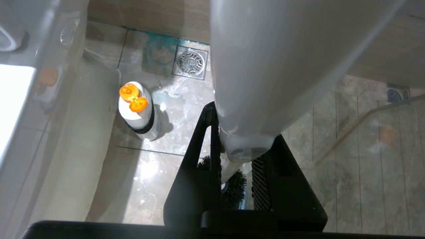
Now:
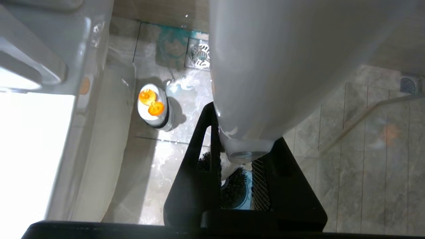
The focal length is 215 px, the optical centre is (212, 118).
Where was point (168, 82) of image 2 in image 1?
[154, 89]
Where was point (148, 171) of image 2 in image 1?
[130, 185]
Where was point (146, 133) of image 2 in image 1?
[129, 143]
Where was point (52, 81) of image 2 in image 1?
[6, 47]
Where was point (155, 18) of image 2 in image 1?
[142, 24]
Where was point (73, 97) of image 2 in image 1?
[32, 69]
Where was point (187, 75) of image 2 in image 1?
[175, 83]
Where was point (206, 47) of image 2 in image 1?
[195, 55]
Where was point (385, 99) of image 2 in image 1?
[375, 109]
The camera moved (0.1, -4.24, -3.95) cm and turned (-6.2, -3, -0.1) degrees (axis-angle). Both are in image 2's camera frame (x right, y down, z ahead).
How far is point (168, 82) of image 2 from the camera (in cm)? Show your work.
Same point in image 1: (154, 89)
Lens distortion: small
Corrected for the turn = (154, 89) rotated by (6.2, 3, 0.1) degrees = (165, 65)
Disparity in y = 65 - 82 = -17 px
Pixels from centre = 65 - 118 = -53 px
Depth = (focal length * move down - pixels from centre * move ahead) / disparity = (215 * (-4.24) - (-53) * (-3.95)) / (-17) = (-911.6 - 209.35) / (-17) = -1120.95 / (-17) = 65.9 cm
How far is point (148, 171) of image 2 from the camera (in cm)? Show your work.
Same point in image 1: (130, 185)
Lens distortion: small
Corrected for the turn = (130, 185) rotated by (6.2, 3, 0.1) degrees = (145, 159)
Disparity in y = 159 - 171 = -12 px
Pixels from centre = 159 - 118 = 41 px
Depth = (focal length * move down - pixels from centre * move ahead) / disparity = (215 * (-4.24) - 41 * (-3.95)) / (-12) = (-911.6 - (-161.95)) / (-12) = -749.65 / (-12) = 62.5 cm
